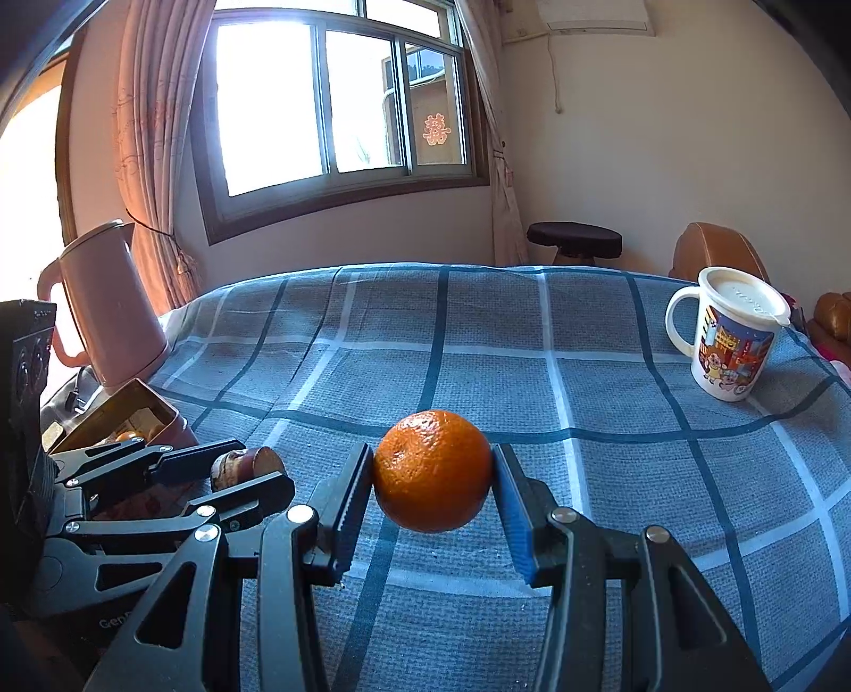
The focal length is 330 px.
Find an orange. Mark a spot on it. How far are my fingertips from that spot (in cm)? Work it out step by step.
Where the fingertips would meet: at (431, 456), depth ≈ 12.9 cm
Orange: at (432, 462), depth ≈ 10.2 cm
Ahead = object depth - fingertip depth = 10.2 - 12.9 = -2.7 cm
Right of the fingertips ≈ 0.0 cm
Down from the fingertips ≈ -0.6 cm
Straight-line distance = √(ahead² + right² + down²) = √((-2.7)² + 0.0² + (-0.6)²) = 2.8 cm
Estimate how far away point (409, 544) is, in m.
0.15
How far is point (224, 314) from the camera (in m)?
0.38
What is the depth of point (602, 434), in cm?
20.0
